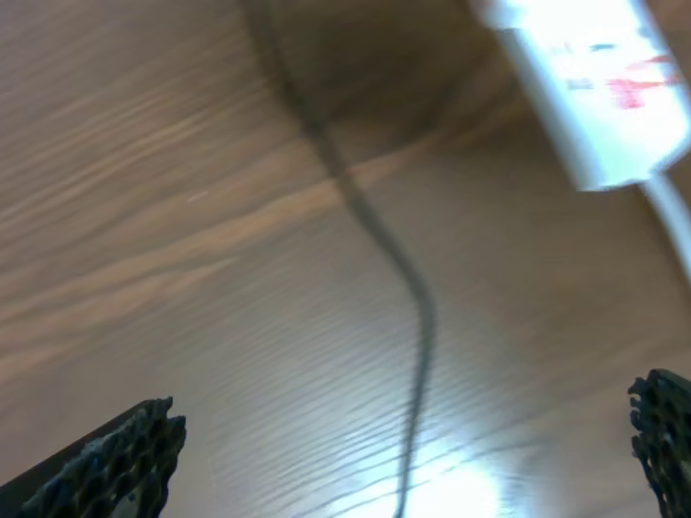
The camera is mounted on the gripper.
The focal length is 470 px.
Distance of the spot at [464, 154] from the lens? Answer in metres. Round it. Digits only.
0.27
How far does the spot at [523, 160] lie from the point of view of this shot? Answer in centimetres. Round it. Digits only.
27
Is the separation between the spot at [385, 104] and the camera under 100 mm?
Nope.
